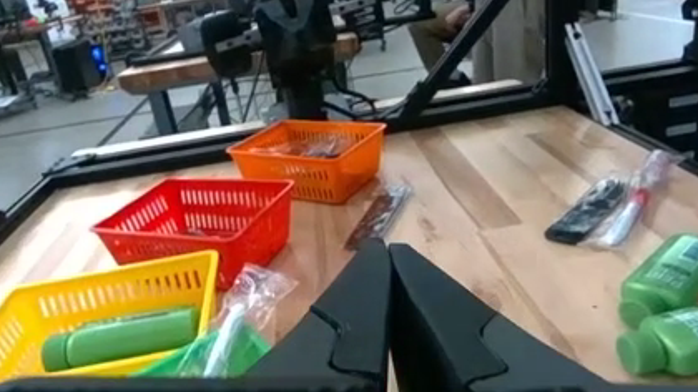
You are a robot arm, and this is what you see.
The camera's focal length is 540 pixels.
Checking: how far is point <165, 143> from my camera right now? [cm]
The depth is 90.1 cm.
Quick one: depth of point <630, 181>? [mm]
Depth: 549 mm.
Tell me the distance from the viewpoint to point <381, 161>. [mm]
Point <381, 161> sits about 729 mm away.
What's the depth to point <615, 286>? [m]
I'd say 0.411 m.
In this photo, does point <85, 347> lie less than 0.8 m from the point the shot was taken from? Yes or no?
yes
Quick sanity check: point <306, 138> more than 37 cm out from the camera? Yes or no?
yes
